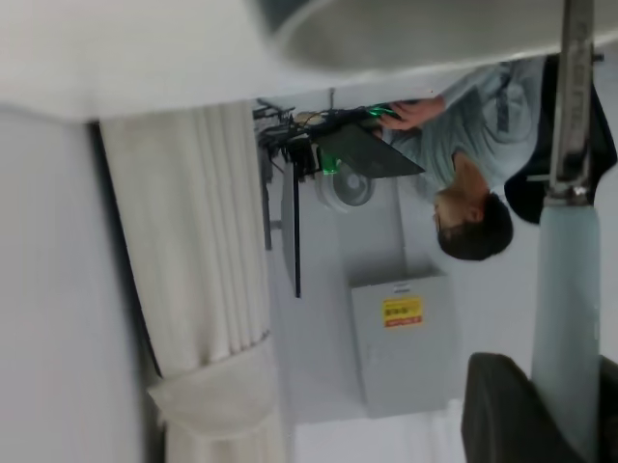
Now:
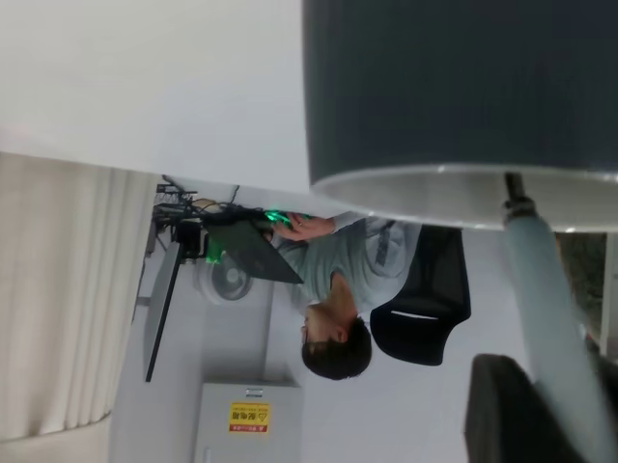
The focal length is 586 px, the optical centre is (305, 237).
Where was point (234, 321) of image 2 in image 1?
[365, 225]
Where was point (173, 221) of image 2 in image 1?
[281, 143]
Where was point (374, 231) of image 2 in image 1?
[489, 97]
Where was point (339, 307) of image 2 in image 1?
[467, 186]
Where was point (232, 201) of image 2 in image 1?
[331, 107]
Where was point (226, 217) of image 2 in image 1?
[331, 125]
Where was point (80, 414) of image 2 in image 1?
[241, 338]
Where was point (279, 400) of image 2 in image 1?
[428, 290]
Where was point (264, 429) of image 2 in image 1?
[419, 320]
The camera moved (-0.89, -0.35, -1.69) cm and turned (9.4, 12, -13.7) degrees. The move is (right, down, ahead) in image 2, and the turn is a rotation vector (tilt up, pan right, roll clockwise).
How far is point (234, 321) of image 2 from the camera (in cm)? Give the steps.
Same point in image 1: (365, 225)
Lens distortion: small
With the camera's turn undone = (365, 225) rotated by (-9.4, -12, 13.7) degrees = (232, 321)
Shift in x = 232 - 234 = -2 px, too small to triangulate
Estimated depth ~ 349.4 cm
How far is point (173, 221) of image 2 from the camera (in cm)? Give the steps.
Same point in image 1: (281, 143)
Lens distortion: small
With the camera's turn undone = (281, 143) rotated by (-9.4, -12, 13.7) degrees = (169, 220)
Shift in x = 169 - 173 = -4 px, too small to triangulate
Estimated depth ~ 214.0 cm
